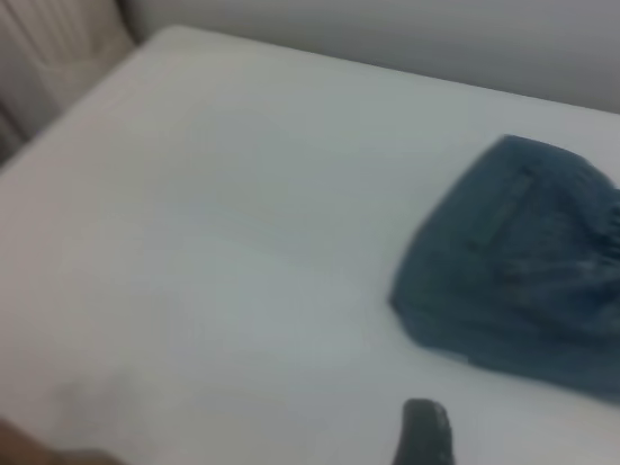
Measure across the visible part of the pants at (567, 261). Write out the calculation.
Actual size ≈ 20.8 cm
Edge pixels: (534, 379), (594, 167)
Size in the image = √((594 − 534)² + (379 − 167)²) = 220 px
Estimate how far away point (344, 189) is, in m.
0.783
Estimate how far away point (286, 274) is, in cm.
71.4
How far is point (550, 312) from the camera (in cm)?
57.9
